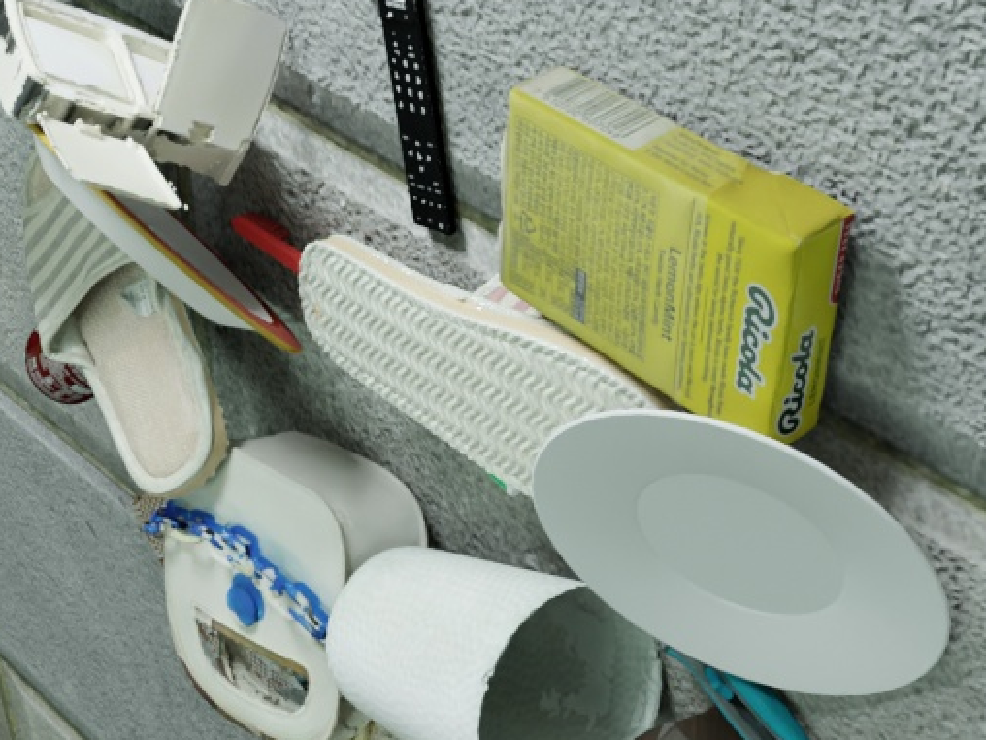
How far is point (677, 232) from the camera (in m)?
0.790
